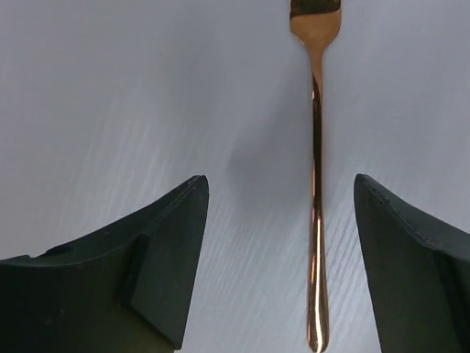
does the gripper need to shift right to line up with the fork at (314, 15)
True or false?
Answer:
true
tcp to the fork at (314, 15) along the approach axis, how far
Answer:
around 6.4 cm
